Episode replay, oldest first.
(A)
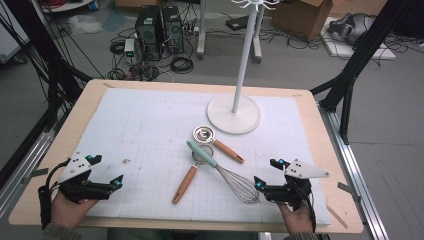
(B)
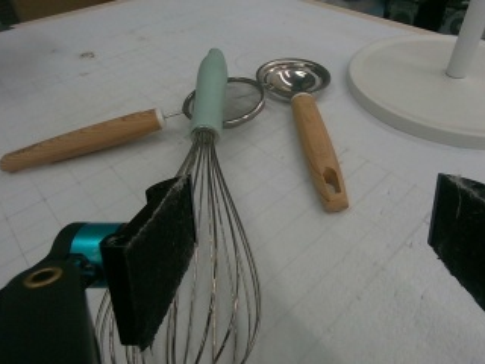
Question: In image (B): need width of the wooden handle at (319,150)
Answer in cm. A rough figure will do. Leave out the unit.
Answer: 2

